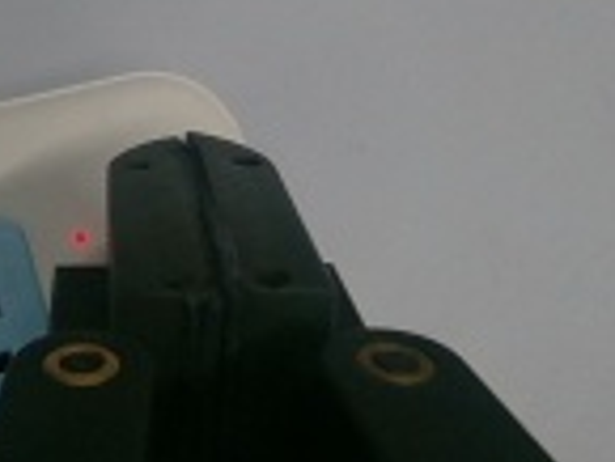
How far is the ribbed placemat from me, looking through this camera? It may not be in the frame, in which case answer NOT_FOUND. NOT_FOUND
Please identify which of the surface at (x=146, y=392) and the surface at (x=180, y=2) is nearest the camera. the surface at (x=146, y=392)
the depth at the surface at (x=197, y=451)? 81 mm
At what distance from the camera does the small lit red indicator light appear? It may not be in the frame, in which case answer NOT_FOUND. 109 mm
